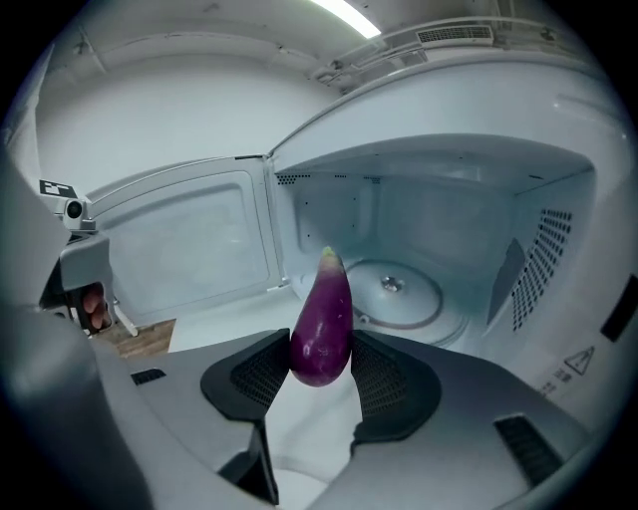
distance camera to the eggplant seen at (322, 315): 98 mm
deeper of the point at (367, 233) and the point at (324, 216): the point at (367, 233)
nearer to lens (the point at (286, 247) / the point at (287, 153)): the point at (287, 153)
the point at (274, 279) depth value: 289 mm
the point at (223, 252) z-depth: 230 mm
depth at the point at (302, 271): 292 mm
